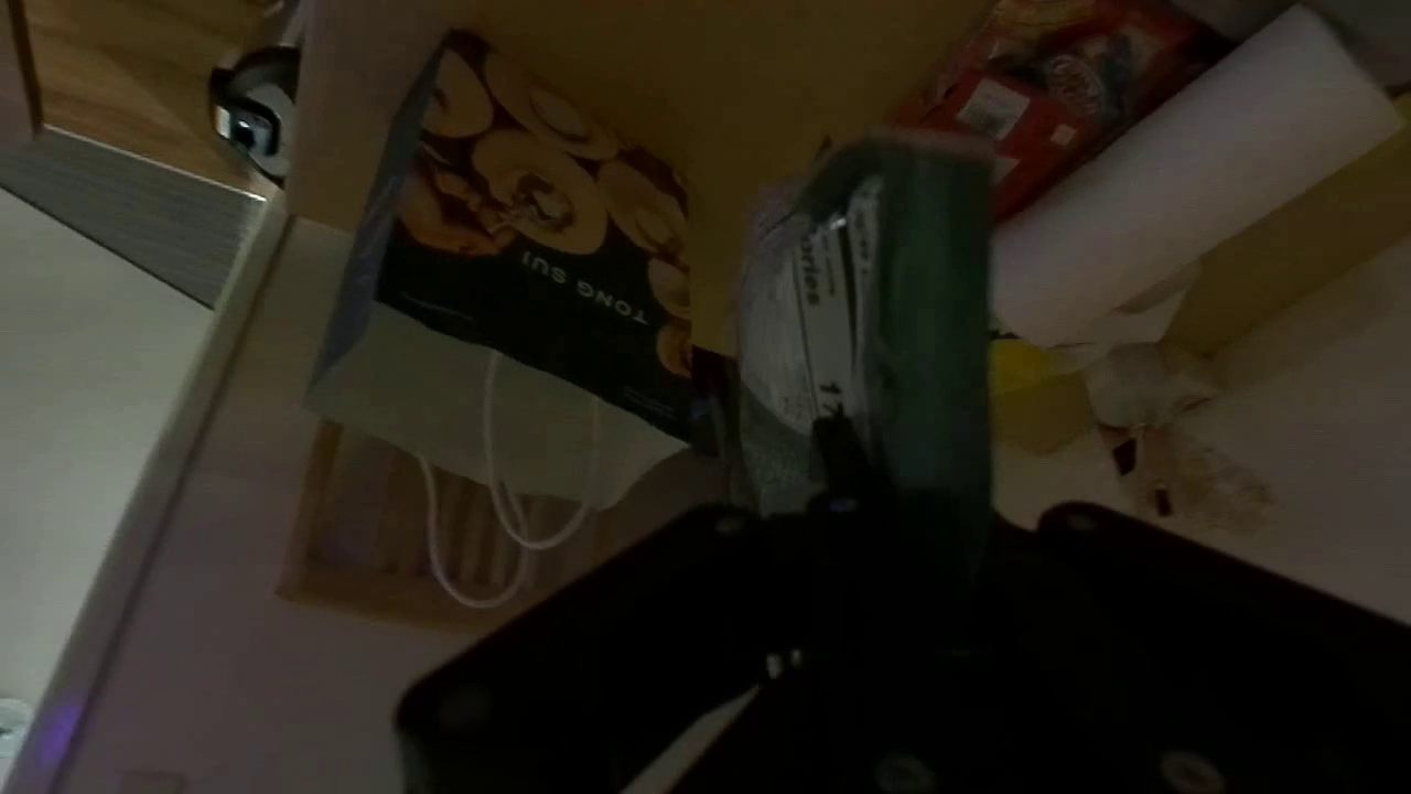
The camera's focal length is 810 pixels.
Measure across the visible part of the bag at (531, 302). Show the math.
Real size ≈ 28.7 cm
Endpoints: (477, 480), (589, 118)
Apparent size = √((589 - 477)² + (480 - 118)²) = 379 px
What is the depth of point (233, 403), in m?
1.353
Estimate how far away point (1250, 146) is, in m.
0.578
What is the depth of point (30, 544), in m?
1.547
